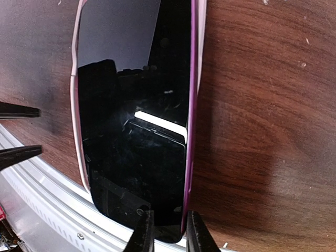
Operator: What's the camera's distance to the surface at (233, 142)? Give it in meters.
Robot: Roughly 0.086 meters.
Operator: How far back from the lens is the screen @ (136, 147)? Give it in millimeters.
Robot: Roughly 96 millimeters.
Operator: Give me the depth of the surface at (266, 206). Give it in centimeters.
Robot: Roughly 8.7 centimeters.
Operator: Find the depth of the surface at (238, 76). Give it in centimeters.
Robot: Roughly 7.8 centimeters.
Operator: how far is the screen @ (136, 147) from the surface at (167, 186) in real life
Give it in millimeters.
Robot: Roughly 28 millimeters.
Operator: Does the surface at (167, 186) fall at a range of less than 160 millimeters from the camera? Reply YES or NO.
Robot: YES.
